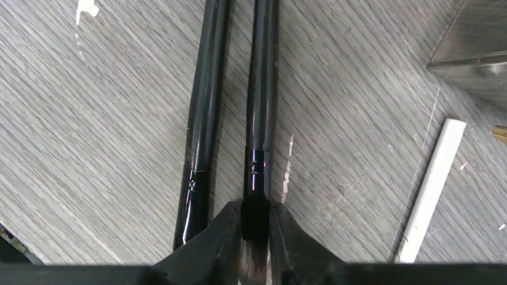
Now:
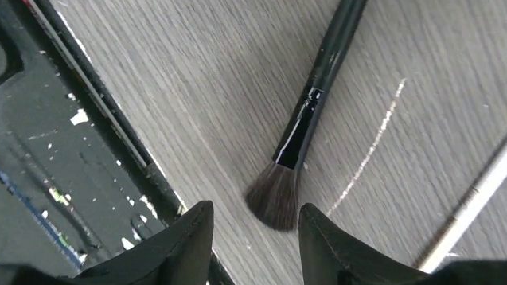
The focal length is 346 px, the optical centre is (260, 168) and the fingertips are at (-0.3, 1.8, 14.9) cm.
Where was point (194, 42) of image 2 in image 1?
[62, 144]
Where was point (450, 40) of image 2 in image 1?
[329, 85]
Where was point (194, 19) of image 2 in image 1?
[55, 120]
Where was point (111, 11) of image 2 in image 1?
out of view
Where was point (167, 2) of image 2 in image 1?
[23, 110]
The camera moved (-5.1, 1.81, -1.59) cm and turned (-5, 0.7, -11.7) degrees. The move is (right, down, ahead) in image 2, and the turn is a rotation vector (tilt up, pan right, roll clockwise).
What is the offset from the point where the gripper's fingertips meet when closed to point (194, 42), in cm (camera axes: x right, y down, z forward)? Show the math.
Match in image 1: (62, 144)
Lens distortion: small
Corrected for the turn = (62, 144) rotated by (5, -0.7, 11.7) degrees = (66, 72)
Parallax in x = 66 - 194 = -128 px
Pixels from centre = 66 - 260 = -194 px
Depth = (focal length * move right - pixels from centre * move ahead) / parallax = (346 * (-5.1) - (-194) * (-1.59)) / (-128) = (-1764.6 - 308.46) / (-128) = -2073.06 / (-128) = 16.2 cm
Right of the camera = (x - centre x) * depth / focal length = (194 - 260) * 16.2 / 346 = -3.1 cm
Down from the camera = (y - centre y) * depth / focal length = (42 - 168) * 16.2 / 346 = -5.9 cm
From the fingertips = (right, down, depth) - fingertips = (-3.1, -5.9, 16.2) - (-0.3, 1.8, 14.9) = (-2.8, -7.7, 1.3) cm
Between the fingers? no
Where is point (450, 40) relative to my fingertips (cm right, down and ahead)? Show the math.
Match in image 1: (329, 85)
Lens distortion: small
Corrected for the turn = (329, 85) rotated by (5, -0.7, 11.7) degrees = (345, 69)
Parallax in x = 345 - 450 = -105 px
Pixels from centre = 345 - 260 = 85 px
Depth = (focal length * move right - pixels from centre * move ahead) / parallax = (346 * (-5.1) - 85 * (-1.59)) / (-105) = (-1764.6 - (-135.15)) / (-105) = -1629.45 / (-105) = 15.5 cm
Right of the camera = (x - centre x) * depth / focal length = (450 - 260) * 15.5 / 346 = 8.5 cm
Down from the camera = (y - centre y) * depth / focal length = (40 - 168) * 15.5 / 346 = -5.7 cm
From the fingertips = (right, down, depth) - fingertips = (8.5, -5.7, 15.5) - (-0.3, 1.8, 14.9) = (8.8, -7.5, 0.6) cm
Between the fingers? no
